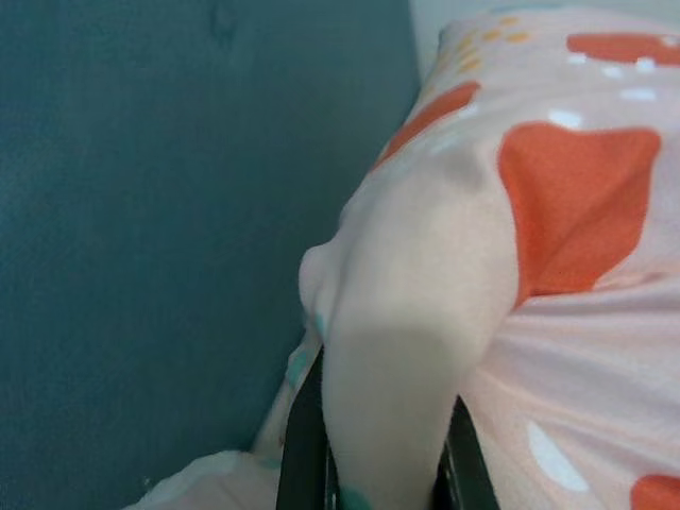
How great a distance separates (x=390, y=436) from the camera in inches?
2.42

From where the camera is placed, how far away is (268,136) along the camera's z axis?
0.317 meters

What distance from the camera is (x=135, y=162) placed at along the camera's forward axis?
234 millimetres

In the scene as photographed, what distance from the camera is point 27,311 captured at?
0.198m

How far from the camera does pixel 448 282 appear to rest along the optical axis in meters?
0.062

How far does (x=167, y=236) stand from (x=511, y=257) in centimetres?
22.4

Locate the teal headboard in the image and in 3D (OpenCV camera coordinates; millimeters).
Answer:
(159, 213), at (-104, -23, 248)

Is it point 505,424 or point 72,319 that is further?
point 72,319

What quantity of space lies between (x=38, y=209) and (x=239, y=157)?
0.128 m

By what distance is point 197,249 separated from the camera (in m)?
0.270

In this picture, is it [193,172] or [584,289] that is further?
[193,172]

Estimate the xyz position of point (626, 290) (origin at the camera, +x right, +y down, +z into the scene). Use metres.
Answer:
(0.077, 0.010, 0.115)

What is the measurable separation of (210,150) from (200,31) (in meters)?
0.072

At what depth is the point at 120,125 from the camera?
22.7 centimetres

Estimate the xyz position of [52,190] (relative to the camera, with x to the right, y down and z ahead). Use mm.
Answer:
(-136, -30, 203)

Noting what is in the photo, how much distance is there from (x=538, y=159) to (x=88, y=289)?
8.56 inches

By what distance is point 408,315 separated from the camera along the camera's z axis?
0.199 ft

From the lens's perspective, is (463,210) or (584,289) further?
(584,289)
